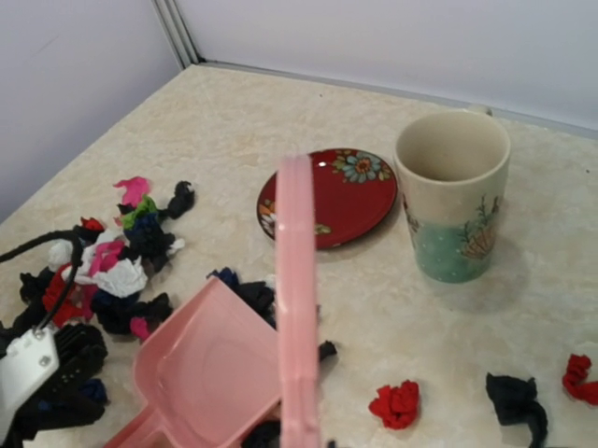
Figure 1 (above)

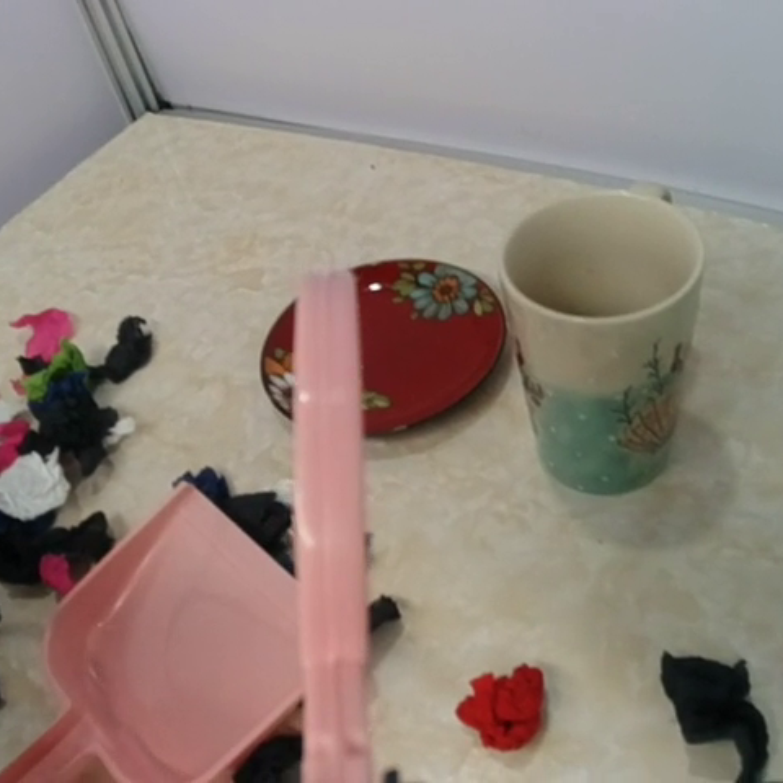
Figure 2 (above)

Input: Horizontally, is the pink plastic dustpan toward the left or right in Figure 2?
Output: Left.
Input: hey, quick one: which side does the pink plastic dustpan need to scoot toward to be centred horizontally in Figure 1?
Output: Right.
